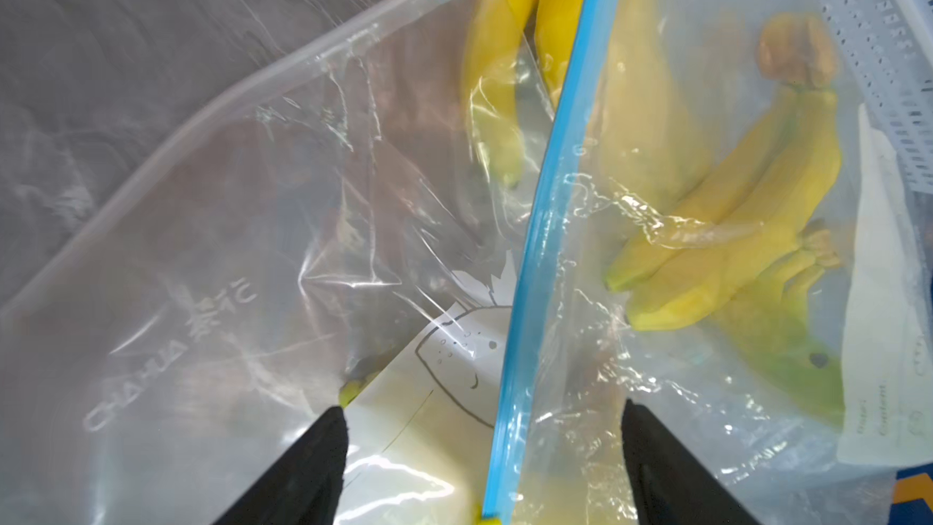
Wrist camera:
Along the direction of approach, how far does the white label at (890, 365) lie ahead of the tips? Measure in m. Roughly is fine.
0.05m
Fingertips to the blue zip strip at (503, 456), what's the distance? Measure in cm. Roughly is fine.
4cm
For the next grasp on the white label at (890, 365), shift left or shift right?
right
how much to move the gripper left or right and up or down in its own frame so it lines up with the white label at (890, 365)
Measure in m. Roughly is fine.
0.17m right / 0.03m down
